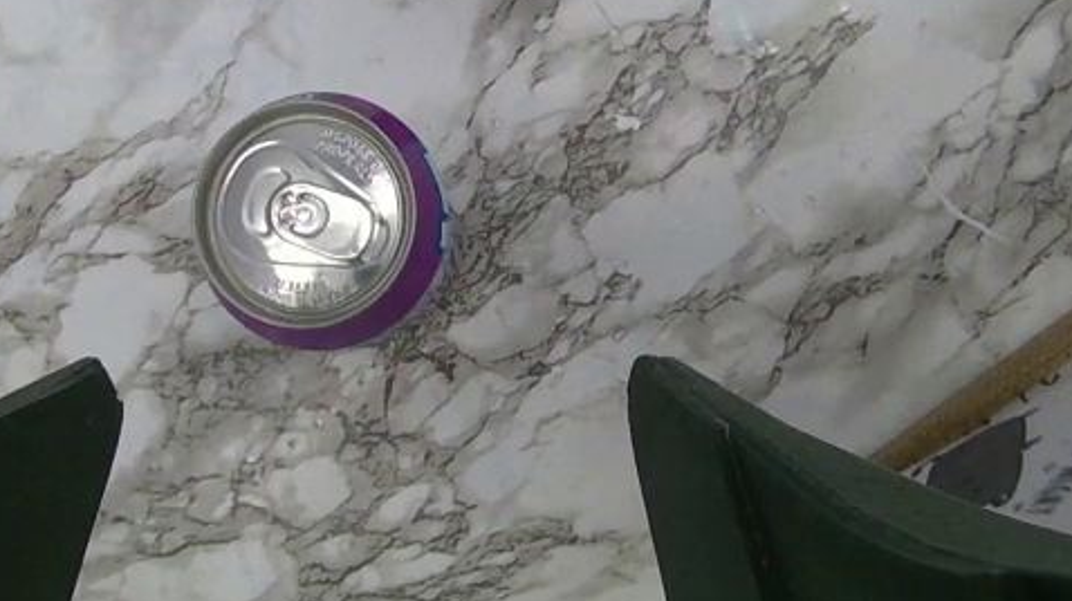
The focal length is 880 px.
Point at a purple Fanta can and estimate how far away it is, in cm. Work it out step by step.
Position in the image: (319, 211)
Opposite edges: (280, 100), (360, 341)
Size in the image = √((360 − 280)² + (341 − 100)²) = 254 px
Actual size ≈ 6.1 cm
Distance from the camera = focal length × actual size / size in the image = 880 × 6.1 / 254 = 21.1 cm
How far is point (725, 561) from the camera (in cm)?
10.6
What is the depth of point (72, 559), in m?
0.129
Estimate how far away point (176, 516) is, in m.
0.324
